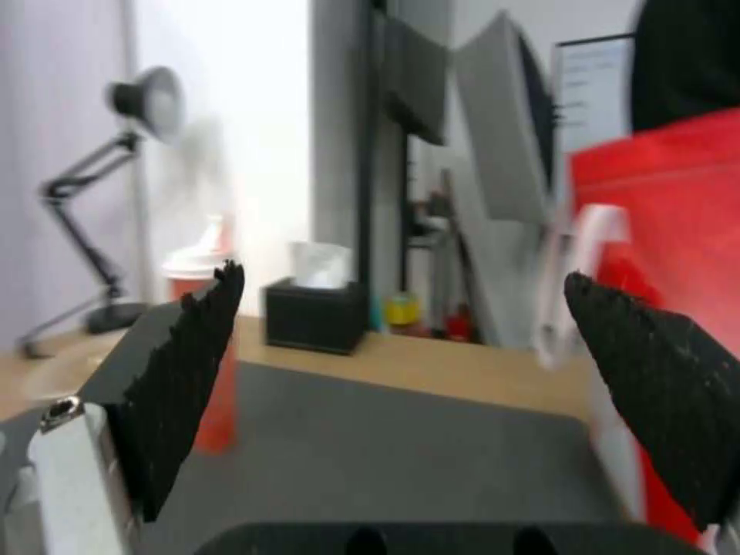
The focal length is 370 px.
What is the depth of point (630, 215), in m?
0.275
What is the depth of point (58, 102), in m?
1.089
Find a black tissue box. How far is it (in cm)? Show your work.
Pixel: (322, 321)
Edge pixels: (265, 312), (365, 319)
Size in the image = √((365 - 265)² + (319 - 312)²) = 100 px
True size ≈ 21.9 cm
Depth = focal length × true size / size in the image = 370 × 21.9 / 100 = 81.0 cm
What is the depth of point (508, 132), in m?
1.761
